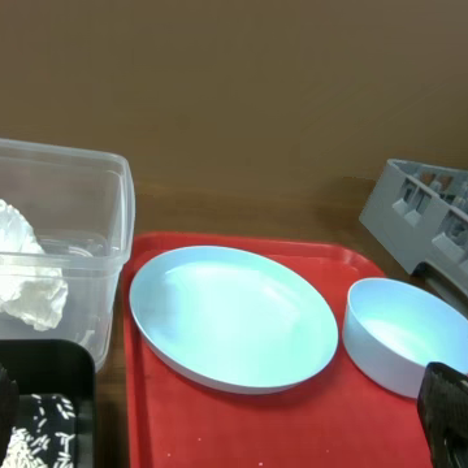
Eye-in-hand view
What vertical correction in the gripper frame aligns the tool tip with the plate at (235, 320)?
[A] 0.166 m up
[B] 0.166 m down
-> [B] 0.166 m down
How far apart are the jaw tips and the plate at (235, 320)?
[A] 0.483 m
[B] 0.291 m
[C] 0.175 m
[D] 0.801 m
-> [B] 0.291 m
